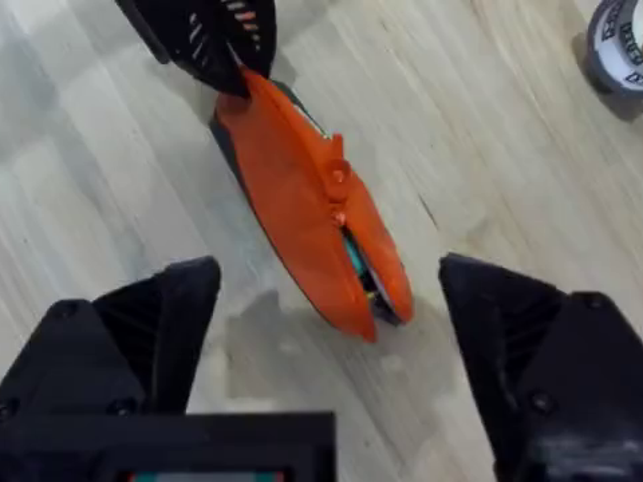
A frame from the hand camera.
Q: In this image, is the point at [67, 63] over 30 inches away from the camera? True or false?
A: False.
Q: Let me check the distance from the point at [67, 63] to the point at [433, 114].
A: 12.8 inches.
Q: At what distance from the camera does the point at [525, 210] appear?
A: 17.2 inches.
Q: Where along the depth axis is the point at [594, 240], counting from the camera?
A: 17.2 inches.
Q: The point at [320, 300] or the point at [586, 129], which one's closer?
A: The point at [320, 300].
